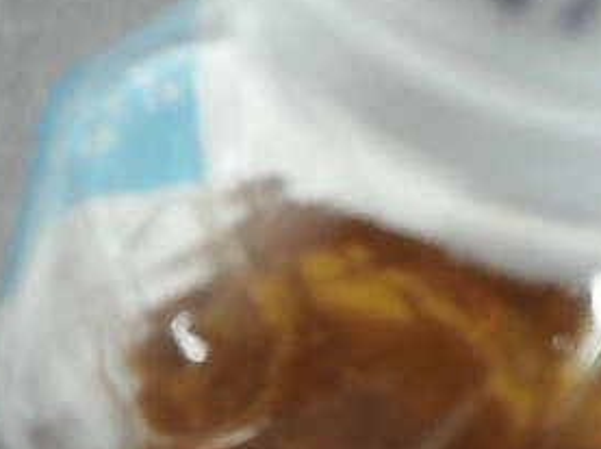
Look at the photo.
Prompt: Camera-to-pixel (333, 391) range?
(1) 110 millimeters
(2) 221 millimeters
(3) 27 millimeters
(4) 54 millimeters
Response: (2) 221 millimeters

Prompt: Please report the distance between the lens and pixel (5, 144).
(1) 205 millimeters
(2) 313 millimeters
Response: (2) 313 millimeters

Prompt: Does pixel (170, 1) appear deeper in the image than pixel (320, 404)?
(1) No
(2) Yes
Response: (2) Yes

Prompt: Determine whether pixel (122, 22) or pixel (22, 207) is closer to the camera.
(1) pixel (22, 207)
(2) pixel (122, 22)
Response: (1) pixel (22, 207)

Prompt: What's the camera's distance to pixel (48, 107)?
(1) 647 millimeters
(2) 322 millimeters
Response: (2) 322 millimeters

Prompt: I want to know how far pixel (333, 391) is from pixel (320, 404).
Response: 10 millimeters

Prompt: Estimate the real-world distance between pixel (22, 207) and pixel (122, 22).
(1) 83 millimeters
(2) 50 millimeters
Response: (1) 83 millimeters

